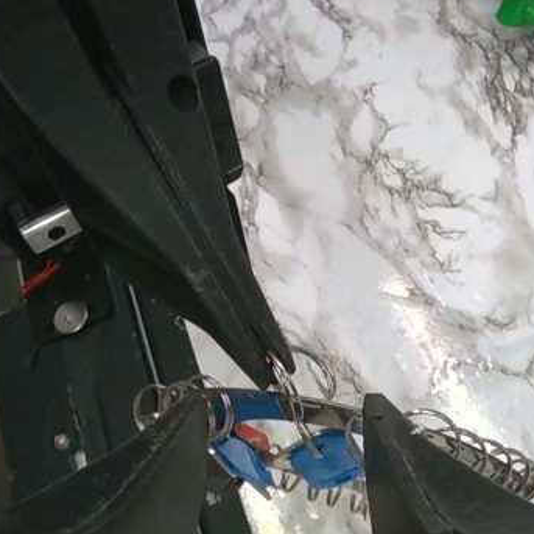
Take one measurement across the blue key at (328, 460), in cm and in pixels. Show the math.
Actual size ~ 1.7 cm
Edge pixels: (301, 474), (348, 450)
Size in pixels = sqrt((348 - 301)**2 + (474 - 450)**2) = 53 px
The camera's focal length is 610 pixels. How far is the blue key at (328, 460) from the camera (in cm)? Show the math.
Distance from the camera = focal length * actual size / size in pixels = 610 * 1.7 / 53 = 19.6 cm
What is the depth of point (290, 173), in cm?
50.6
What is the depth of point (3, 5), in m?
0.13
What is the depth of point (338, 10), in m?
0.57
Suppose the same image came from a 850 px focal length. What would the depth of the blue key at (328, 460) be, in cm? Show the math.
Distance from the camera = focal length * actual size / size in pixels = 850 * 1.7 / 53 = 27.3 cm
